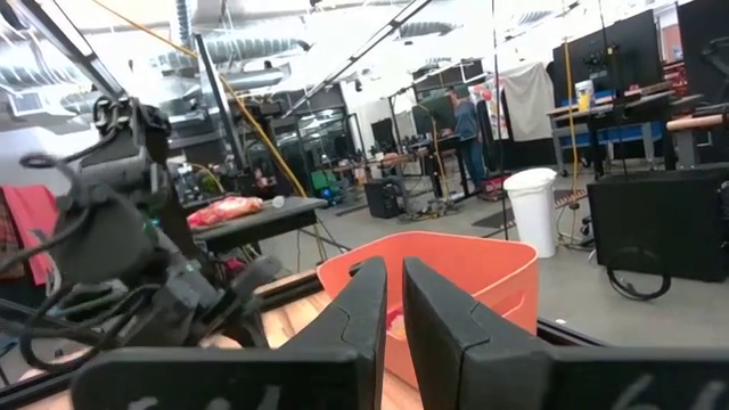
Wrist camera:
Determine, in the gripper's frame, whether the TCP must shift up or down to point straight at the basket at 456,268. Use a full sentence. In the gripper frame, pointing straight at the basket at 456,268 requires the gripper to move down.
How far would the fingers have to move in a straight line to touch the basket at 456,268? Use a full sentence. The distance from the fingertips to the basket at 456,268 is 42.9 cm.
